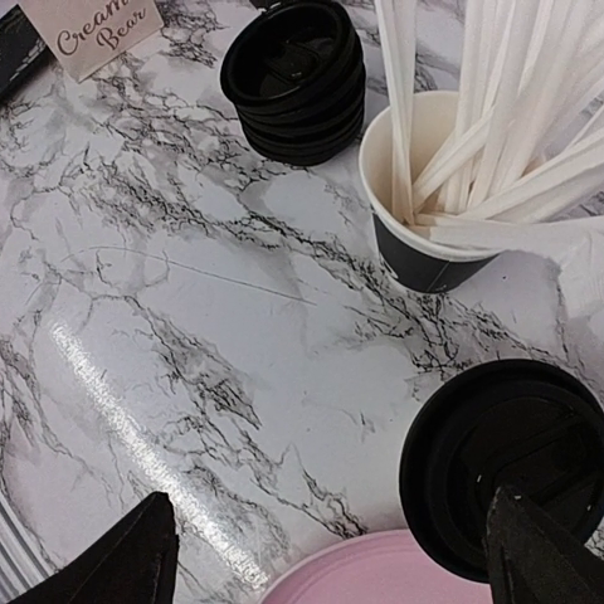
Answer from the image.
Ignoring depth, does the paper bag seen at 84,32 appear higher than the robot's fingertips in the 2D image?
yes
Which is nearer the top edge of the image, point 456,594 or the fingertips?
the fingertips
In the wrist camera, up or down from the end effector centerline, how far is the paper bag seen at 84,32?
up: 0.178 m
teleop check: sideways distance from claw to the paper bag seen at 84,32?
left: 0.230 m
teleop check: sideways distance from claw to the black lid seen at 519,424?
right: 0.067 m
